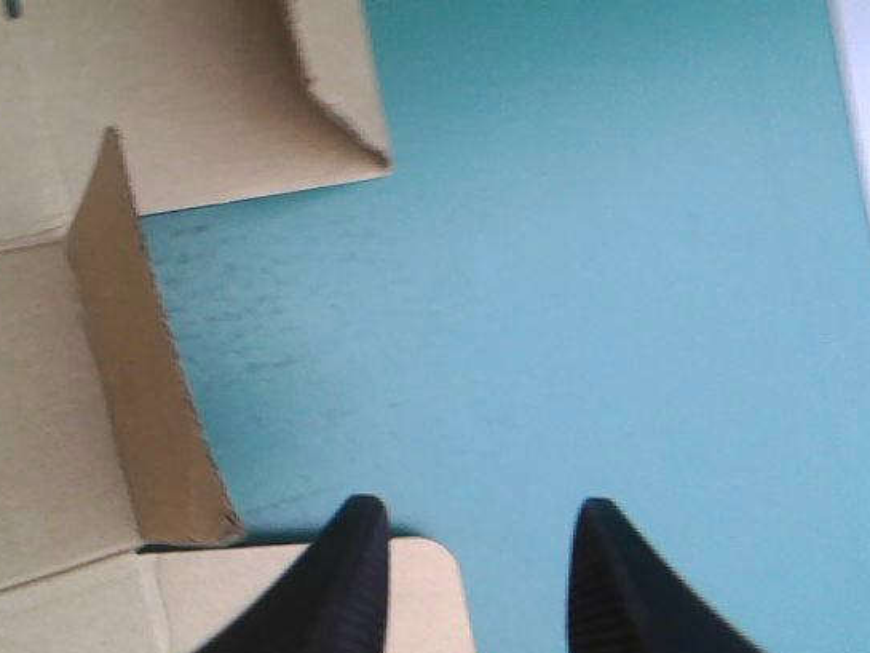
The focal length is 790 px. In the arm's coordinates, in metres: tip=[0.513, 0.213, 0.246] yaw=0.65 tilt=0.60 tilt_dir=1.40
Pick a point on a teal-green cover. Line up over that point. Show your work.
Teal-green cover: pixel (604, 288)
Going straight down, the gripper lands at: (266, 456)
Gap right in the picture ~ 0.123 m
Gap up in the picture ~ 0.062 m
Picture right, in the arm's axes = (cos(yaw), sin(yaw)) = (cos(0.65), sin(0.65)) = (0.796, 0.605)
Picture up, in the arm's axes = (-sin(yaw), cos(yaw)) = (-0.605, 0.796)
Move = gap right * picture right + gap up * picture up = 0.123 * (0.796, 0.605) + 0.062 * (-0.605, 0.796) = (0.060, 0.124) m
New position = tip + move = (0.513, 0.213) + (0.060, 0.124) = (0.573, 0.337) m
Length of the move = sqrt(0.060**2 + 0.124**2) = 0.138 m
Already lined up (within 0.02 m)? 0.138 >= 0.02, so no
